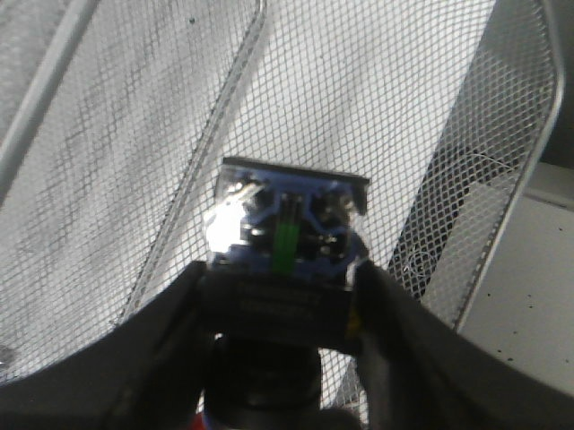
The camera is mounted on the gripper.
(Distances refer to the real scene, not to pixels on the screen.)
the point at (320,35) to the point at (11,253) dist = 23.3 cm
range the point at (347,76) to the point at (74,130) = 17.1 cm
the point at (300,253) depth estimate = 10.6 cm
